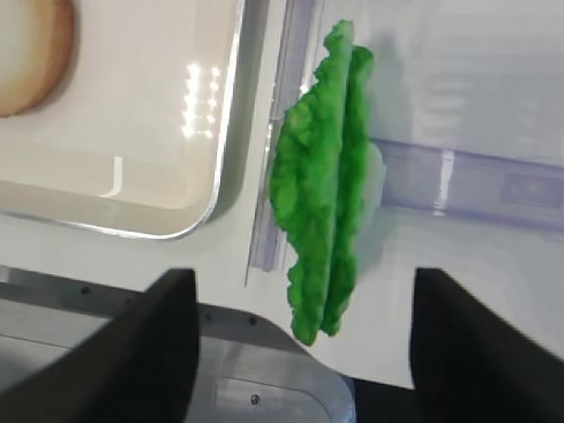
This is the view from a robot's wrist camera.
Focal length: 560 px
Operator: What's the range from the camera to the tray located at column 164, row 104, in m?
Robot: around 0.288 meters
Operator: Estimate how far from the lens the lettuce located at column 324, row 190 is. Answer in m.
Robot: around 0.161 meters
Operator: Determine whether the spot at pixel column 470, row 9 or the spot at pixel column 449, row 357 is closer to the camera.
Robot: the spot at pixel column 449, row 357
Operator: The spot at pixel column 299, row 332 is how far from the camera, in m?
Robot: around 0.189 meters
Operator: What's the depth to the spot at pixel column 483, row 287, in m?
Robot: around 0.289 meters
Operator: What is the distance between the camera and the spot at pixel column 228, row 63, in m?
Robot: around 0.280 meters
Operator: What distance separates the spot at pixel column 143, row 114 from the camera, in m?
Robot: around 0.290 meters
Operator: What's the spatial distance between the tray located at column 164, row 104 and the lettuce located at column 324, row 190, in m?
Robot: around 0.154 meters
